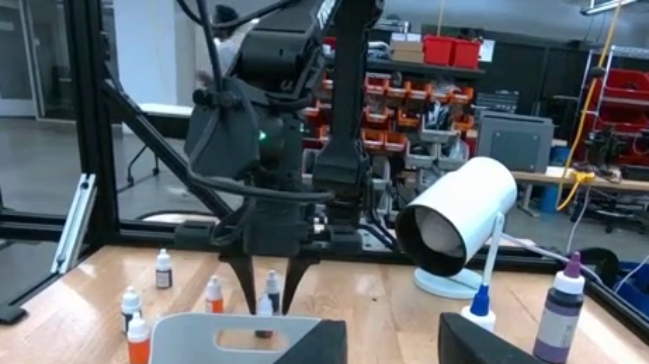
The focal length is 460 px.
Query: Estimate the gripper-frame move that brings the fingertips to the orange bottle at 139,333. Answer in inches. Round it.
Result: left: 8 inches, down: 6 inches and forward: 10 inches
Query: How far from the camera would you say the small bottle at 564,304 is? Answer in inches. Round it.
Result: about 18 inches
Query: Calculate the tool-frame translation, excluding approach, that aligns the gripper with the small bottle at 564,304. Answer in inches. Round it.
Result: right: 8 inches and down: 6 inches
